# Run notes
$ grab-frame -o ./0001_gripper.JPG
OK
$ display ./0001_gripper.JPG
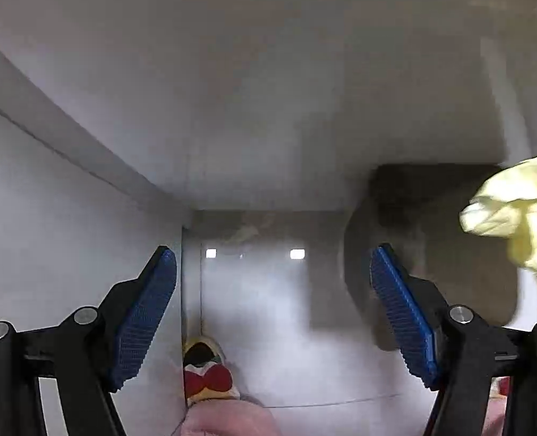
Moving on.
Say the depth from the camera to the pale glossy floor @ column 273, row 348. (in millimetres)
608 mm.

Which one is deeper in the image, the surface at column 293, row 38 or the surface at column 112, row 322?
The surface at column 293, row 38.

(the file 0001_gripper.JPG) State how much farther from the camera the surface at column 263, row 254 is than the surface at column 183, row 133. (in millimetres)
382 mm.

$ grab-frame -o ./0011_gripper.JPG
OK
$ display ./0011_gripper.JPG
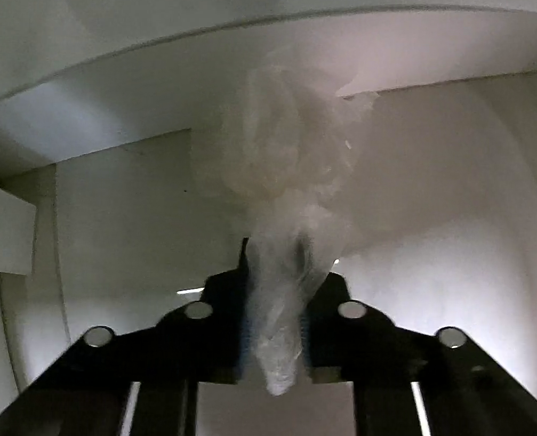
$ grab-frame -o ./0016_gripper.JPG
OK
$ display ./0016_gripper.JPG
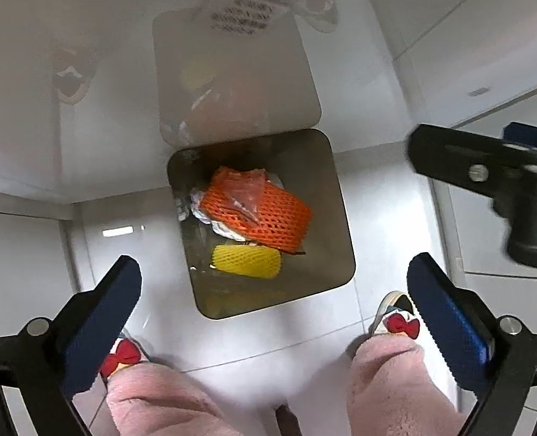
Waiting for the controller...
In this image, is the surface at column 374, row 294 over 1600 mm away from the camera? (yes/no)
No.

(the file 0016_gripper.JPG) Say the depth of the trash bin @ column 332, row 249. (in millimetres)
394 mm.

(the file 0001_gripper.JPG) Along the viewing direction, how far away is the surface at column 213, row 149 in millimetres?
285 mm.

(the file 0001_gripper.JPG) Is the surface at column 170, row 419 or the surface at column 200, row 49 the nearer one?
The surface at column 200, row 49.

